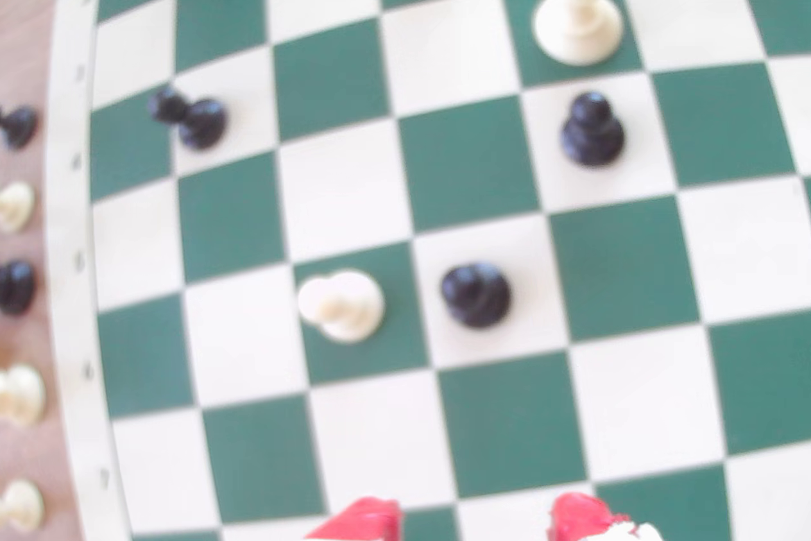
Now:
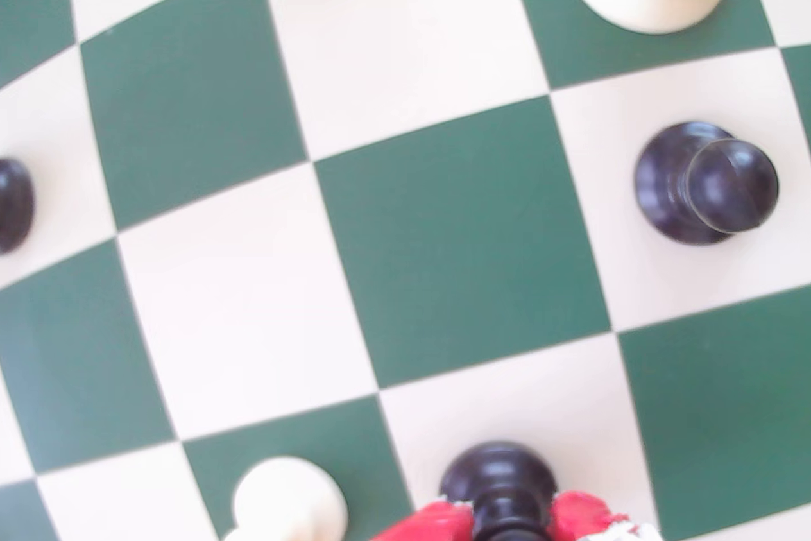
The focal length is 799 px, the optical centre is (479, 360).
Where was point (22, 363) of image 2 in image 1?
[196, 217]
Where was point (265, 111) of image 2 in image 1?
[374, 90]
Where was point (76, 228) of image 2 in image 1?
[251, 142]
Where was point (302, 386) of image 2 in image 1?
[371, 234]
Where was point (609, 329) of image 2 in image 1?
[541, 210]
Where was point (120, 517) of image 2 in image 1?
[238, 315]
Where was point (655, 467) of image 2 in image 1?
[564, 294]
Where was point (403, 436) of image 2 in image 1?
[423, 264]
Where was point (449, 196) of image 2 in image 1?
[464, 139]
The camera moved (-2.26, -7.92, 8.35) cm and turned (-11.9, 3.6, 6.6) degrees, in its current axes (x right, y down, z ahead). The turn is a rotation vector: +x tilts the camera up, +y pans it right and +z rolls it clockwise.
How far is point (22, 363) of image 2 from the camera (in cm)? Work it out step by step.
Match in image 1: (196, 217)
Lens distortion: too large to triangulate
Depth by eye ≈ 12.5 cm
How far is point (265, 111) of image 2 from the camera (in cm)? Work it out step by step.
Match in image 1: (374, 90)
Lens distortion: too large to triangulate
Depth by eye ≈ 11.3 cm
